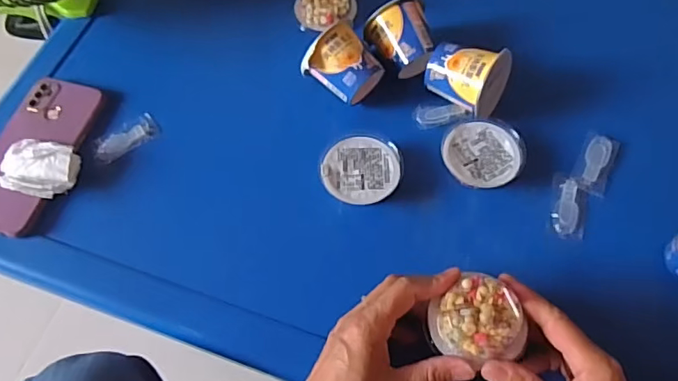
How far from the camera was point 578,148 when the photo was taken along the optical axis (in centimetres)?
49.3

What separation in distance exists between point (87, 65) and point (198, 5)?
5.40 inches

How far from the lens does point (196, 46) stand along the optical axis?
1.834ft

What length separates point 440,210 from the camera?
473 mm

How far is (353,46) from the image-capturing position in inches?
19.22

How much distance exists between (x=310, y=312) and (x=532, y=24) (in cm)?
42.8

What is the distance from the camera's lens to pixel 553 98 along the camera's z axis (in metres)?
0.601

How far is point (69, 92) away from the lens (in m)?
0.529

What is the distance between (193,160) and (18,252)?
17.5 centimetres

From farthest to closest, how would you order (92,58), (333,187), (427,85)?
1. (92,58)
2. (427,85)
3. (333,187)

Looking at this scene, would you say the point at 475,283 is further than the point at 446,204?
No

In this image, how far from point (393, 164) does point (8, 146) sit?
0.363 meters

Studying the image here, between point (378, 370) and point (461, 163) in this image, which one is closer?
point (378, 370)

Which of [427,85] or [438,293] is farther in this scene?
[427,85]

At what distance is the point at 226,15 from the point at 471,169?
32.2 cm

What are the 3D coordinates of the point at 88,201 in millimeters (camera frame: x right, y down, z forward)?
(-235, 11, 486)

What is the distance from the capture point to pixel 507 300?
36.2 centimetres

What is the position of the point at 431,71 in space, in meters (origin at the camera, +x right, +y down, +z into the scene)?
(0.088, -0.113, 0.494)

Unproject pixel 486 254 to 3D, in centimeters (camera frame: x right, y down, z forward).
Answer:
(13.0, 5.6, 46.0)

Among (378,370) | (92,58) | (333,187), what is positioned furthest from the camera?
(92,58)

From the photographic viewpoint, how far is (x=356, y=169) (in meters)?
0.470

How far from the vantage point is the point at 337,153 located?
18.74 inches
